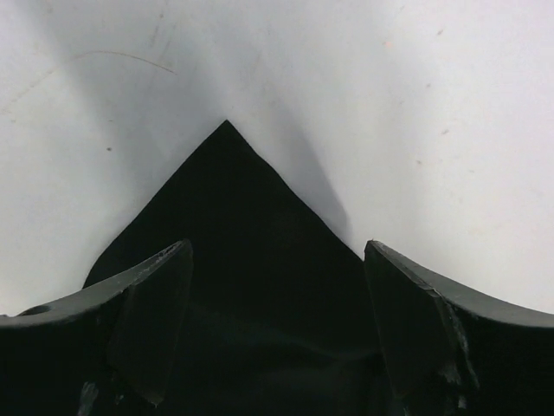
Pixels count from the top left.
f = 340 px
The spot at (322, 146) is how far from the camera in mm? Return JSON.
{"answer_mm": 169}
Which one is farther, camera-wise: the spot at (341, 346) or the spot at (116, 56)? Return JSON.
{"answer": "spot at (341, 346)"}
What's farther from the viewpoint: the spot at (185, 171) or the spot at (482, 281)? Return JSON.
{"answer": "spot at (482, 281)"}
